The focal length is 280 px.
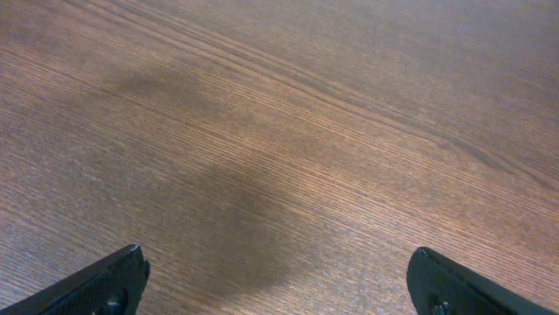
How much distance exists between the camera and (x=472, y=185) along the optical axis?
0.228 meters

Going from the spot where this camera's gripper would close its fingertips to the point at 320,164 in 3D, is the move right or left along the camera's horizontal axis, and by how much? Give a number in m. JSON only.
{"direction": "right", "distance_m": 0.033}

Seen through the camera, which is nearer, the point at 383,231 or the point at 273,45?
the point at 383,231

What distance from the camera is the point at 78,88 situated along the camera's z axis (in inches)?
8.44

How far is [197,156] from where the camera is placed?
0.203 meters

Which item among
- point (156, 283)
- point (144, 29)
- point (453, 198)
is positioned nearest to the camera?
point (156, 283)

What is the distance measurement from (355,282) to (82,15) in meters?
0.313

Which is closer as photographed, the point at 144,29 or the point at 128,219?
the point at 128,219

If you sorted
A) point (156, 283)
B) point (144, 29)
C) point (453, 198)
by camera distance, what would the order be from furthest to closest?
point (144, 29), point (453, 198), point (156, 283)

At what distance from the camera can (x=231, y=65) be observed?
0.824ft

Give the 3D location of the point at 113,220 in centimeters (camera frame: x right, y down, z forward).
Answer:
(-10.0, 3.9, 17.2)

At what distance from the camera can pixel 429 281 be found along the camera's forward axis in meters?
0.083

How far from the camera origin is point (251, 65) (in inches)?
10.05

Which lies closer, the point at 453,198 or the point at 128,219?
the point at 128,219

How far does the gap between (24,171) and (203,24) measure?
0.615ft

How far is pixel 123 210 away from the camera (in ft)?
0.578

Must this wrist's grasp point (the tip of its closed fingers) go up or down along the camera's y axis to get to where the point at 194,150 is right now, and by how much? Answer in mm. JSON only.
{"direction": "up", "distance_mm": 39}

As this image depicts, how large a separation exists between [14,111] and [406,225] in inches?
11.35

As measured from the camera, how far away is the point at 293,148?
0.219 metres

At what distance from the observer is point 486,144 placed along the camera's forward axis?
0.830ft

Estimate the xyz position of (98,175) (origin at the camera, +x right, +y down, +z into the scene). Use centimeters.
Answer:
(-11.7, 1.2, 18.5)

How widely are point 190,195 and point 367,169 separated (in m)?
0.132

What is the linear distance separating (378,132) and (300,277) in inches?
5.35

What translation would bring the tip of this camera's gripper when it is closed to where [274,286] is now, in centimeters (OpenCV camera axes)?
(-0.1, 4.2, 7.3)

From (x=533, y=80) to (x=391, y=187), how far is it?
247mm

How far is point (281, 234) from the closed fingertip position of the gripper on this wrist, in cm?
9.1

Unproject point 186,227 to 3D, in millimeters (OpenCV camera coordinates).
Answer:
(-57, 44, 177)
